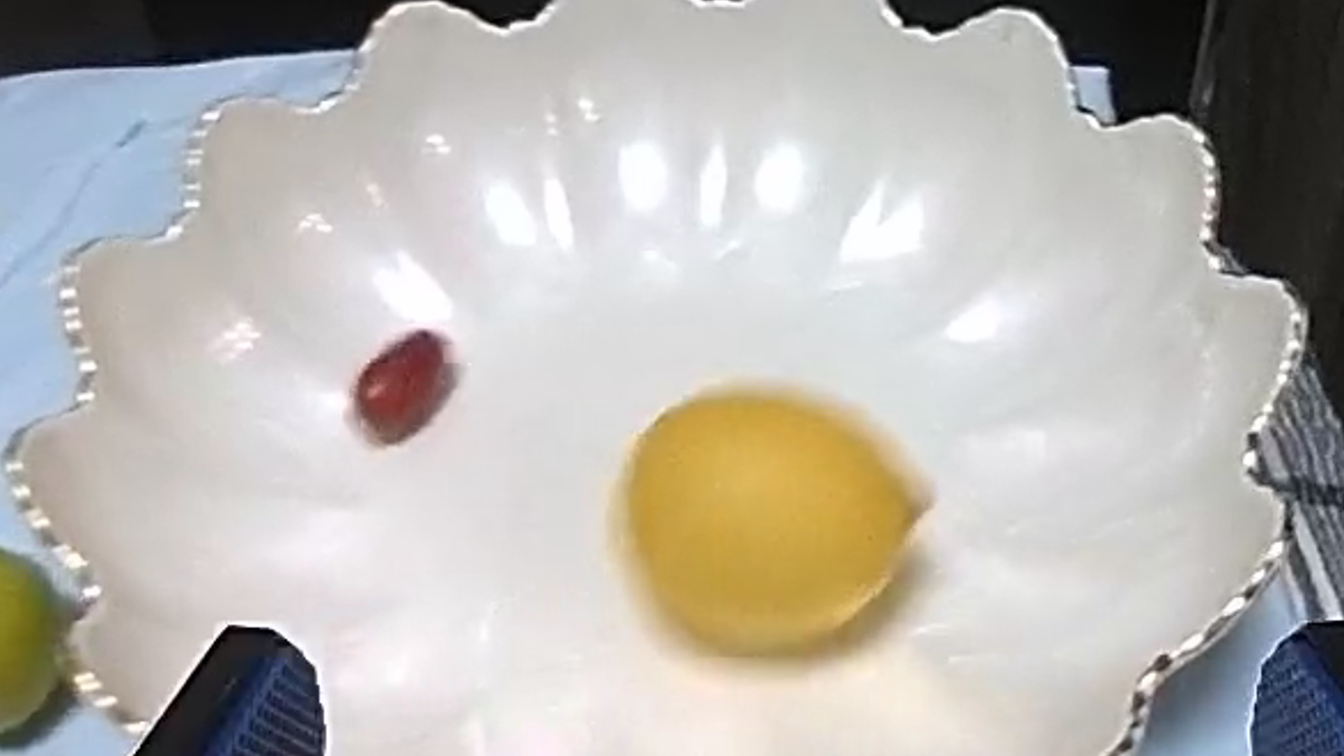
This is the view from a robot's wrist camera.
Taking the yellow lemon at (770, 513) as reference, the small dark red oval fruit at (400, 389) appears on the left side in the photo.
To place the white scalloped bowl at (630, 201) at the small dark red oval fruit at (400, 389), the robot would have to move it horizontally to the left in the image.
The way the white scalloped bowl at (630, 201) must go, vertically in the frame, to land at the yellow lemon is down.
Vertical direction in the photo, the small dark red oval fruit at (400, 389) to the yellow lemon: down.
